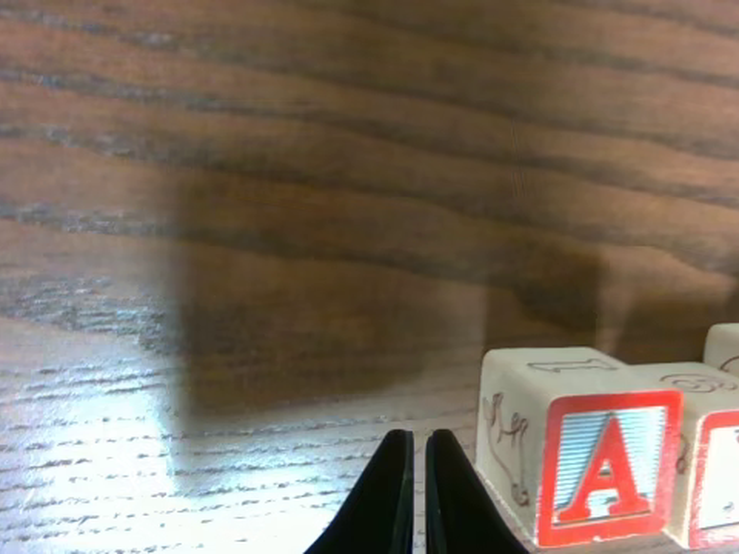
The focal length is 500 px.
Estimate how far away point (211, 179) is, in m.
0.10
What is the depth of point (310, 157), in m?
0.10
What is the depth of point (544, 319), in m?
0.12
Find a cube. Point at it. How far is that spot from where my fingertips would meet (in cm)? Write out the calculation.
Where the fingertips would meet: pixel (411, 454), depth ≈ 9.5 cm
Cube: pixel (578, 423), depth ≈ 9.0 cm
Ahead = object depth - fingertip depth = 9.0 - 9.5 = -0.5 cm
Right of the fingertips ≈ 3.0 cm
Down from the fingertips ≈ -0.7 cm
Distance = sqrt(ahead^2 + right^2 + down^2) = sqrt((-0.5)^2 + 3.0^2 + (-0.7)^2) = 3.1 cm
